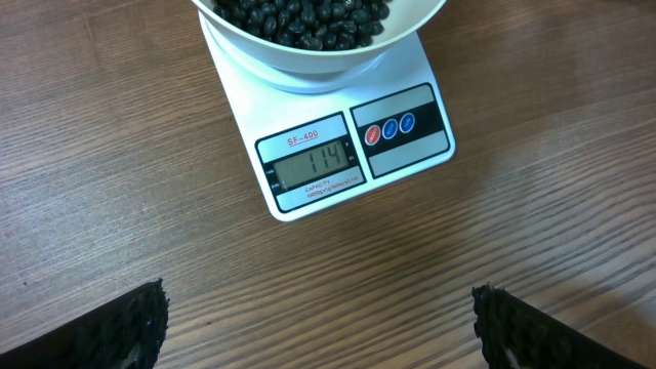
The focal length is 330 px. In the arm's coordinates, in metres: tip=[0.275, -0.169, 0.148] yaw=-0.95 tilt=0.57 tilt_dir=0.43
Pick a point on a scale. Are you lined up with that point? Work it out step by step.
Scale: pixel (349, 144)
Spot straight below the gripper: (301, 249)
Gap right in the image ~ 0.033 m
Gap up in the image ~ 0.079 m
Image right, in the arm's axes = (cos(yaw), sin(yaw)) = (cos(-0.95), sin(-0.95)) = (0.582, -0.813)
Image up, in the arm's axes = (-sin(yaw), cos(yaw)) = (0.813, 0.582)
Move = gap right * image right + gap up * image up = 0.033 * (0.582, -0.813) + 0.079 * (0.813, 0.582) = (0.083, 0.019) m
New position = tip + move = (0.275, -0.169) + (0.083, 0.019) = (0.358, -0.150) m
Length of the move = sqrt(0.083**2 + 0.019**2) = 0.085 m
Lined up (within 0.02 m)? 0.085 >= 0.02, so no
